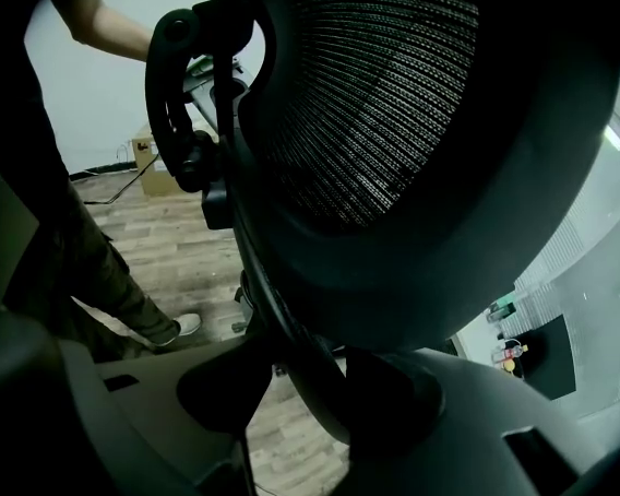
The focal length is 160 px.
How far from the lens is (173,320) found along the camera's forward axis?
696 mm

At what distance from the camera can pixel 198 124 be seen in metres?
1.024

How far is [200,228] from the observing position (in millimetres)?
1155

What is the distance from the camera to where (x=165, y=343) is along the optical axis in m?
0.636

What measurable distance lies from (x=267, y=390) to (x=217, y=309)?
564mm

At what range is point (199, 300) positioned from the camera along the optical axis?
0.878m

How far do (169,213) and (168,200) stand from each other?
0.173 meters

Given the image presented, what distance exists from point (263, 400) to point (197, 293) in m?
0.752

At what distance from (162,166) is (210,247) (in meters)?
0.834

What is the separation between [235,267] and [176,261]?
1.378 feet

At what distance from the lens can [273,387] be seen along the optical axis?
2.501ft

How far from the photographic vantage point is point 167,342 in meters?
0.646

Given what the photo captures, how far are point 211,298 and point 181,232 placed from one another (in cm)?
59.4

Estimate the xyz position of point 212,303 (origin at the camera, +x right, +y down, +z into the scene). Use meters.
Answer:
(-0.608, 0.343, 0.907)

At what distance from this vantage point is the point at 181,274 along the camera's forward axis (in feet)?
3.001

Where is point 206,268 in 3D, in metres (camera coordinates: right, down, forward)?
(-0.706, 0.136, 1.015)

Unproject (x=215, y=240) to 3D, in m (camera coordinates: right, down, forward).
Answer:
(-0.719, -0.057, 1.153)

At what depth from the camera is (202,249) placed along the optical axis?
3.519ft
